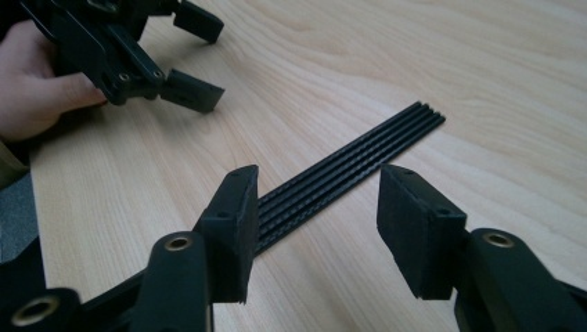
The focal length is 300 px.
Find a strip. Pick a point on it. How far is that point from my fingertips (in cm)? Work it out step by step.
Where the fingertips would meet: pixel (316, 183), depth ≈ 11.2 cm
Strip: pixel (294, 202), depth ≈ 17.3 cm
Forward = object depth - fingertip depth = 17.3 - 11.2 = 6.1 cm
Right of the fingertips ≈ -0.8 cm
Down from the fingertips ≈ 1.5 cm
Distance = √(forward² + right² + down²) = √(6.1² + (-0.8)² + 1.5²) = 6.3 cm
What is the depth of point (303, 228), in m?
0.167
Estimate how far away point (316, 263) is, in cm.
15.5
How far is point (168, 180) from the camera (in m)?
0.200
